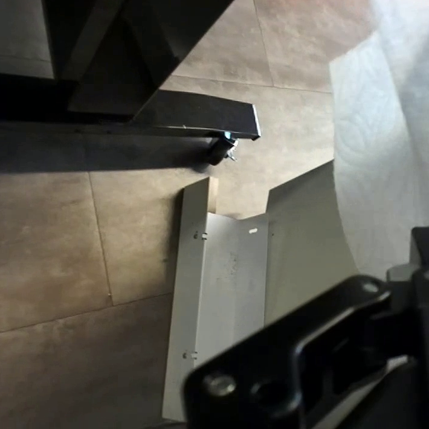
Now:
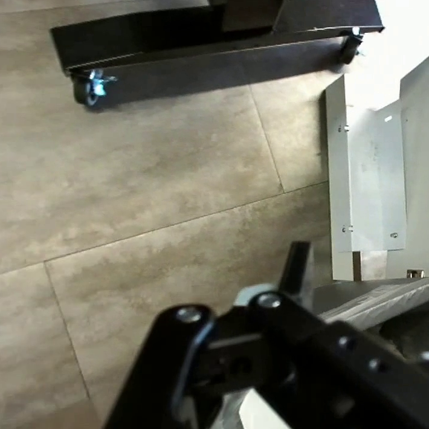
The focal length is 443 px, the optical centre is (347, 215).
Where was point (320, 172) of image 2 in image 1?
[164, 282]
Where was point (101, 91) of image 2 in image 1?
out of view
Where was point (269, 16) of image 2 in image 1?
[131, 104]
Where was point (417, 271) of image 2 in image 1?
hidden
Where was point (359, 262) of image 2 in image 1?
hidden
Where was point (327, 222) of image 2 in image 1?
[165, 343]
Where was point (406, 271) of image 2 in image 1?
hidden
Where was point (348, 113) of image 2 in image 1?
[209, 220]
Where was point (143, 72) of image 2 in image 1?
out of view
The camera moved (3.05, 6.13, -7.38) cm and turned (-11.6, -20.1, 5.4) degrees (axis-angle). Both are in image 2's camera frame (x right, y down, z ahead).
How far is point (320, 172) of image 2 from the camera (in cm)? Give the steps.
Same point in image 1: (164, 282)
Lens distortion: small
Without the rotation = (164, 282) rotated by (11.6, 20.1, -5.4) degrees = (333, 198)
Disparity in y = 198 - 172 = 26 px
Pixels from centre = 198 - 215 = -17 px
Depth = (focal length × move down - pixels from centre × move ahead) / disparity = (443 × 6.13 - (-17) × (-7.38)) / 26 = (2715.59 - 125.46) / 26 = 2590.13 / 26 = 99.6 cm
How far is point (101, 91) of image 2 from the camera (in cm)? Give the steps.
Same point in image 1: out of view, so can't triangulate
Depth by eye ≈ 79.5 cm
